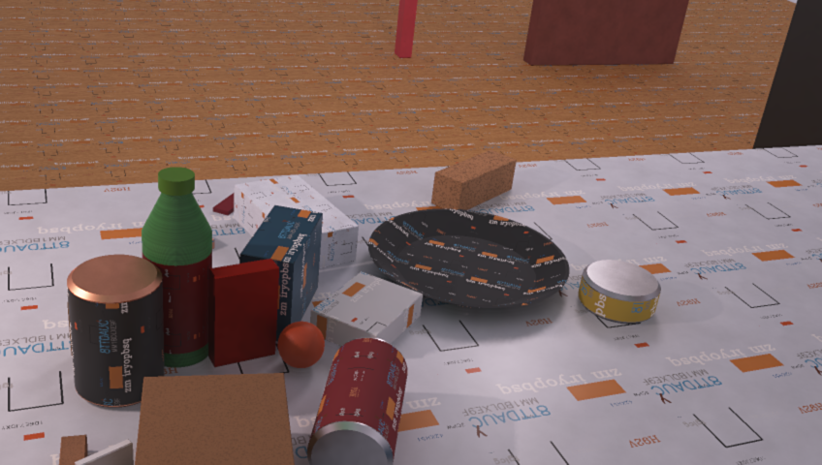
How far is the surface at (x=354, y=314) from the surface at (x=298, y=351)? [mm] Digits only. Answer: 84
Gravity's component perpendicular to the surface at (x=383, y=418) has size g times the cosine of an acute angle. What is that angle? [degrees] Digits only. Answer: 40
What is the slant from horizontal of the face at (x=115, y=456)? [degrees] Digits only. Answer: 89
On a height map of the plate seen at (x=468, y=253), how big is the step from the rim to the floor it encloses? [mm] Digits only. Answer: 19
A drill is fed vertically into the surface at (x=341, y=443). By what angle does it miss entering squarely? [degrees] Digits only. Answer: 90
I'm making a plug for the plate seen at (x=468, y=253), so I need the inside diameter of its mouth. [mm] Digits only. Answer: 219
